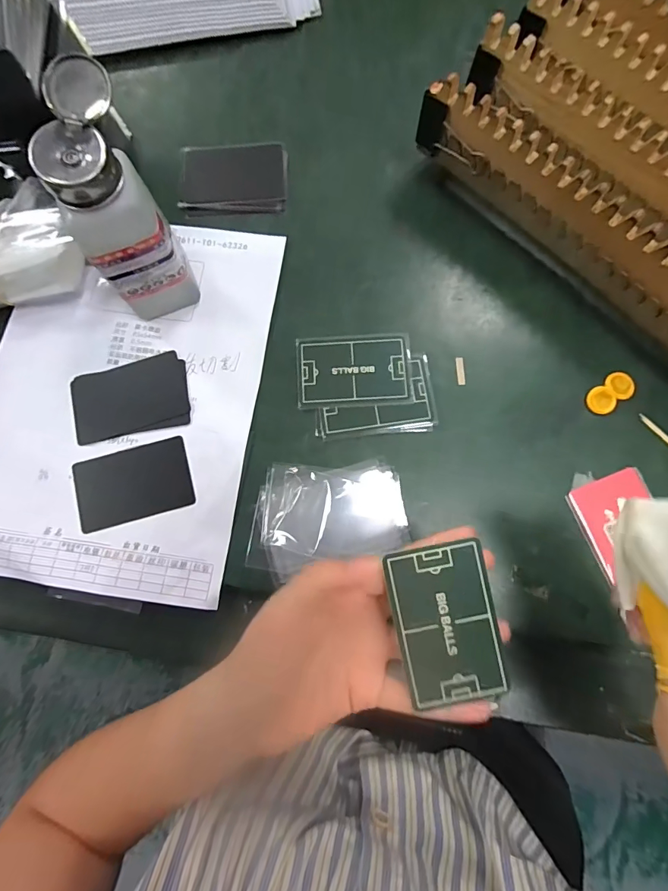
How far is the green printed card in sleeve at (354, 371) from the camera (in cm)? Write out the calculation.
Endpoints: (297, 374), (408, 368)
Real size ≈ 8.6 cm
Size in pixels = √((408 - 297)² + (374 - 368)²) = 111 px
Focal length ≈ 420 px
Depth = focal length × real size / size in pixels = 420 × 8.6 / 111 = 32.5 cm
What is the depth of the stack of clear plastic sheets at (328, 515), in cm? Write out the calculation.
Endpoints: (251, 527), (409, 527)
Real size ≈ 11.2 cm
Size in pixels = 409 - 251 = 158 px
Depth = focal length × real size / size in pixels = 420 × 11.2 / 158 = 29.8 cm
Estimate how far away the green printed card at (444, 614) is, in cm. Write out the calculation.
Endpoints: (429, 545), (462, 703)
Real size ≈ 8.6 cm
Size in pixels = √((462 - 429)² + (703 - 545)²) = 161 px
Depth = focal length × real size / size in pixels = 420 × 8.6 / 161 = 22.4 cm
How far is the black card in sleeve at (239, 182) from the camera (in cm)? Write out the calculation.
Endpoints: (178, 180), (287, 178)
Real size ≈ 9.4 cm
Size in pixels = √((287 - 178)² + (180 - 178)²) = 109 px
Depth = focal length × real size / size in pixels = 420 × 9.4 / 109 = 36.2 cm
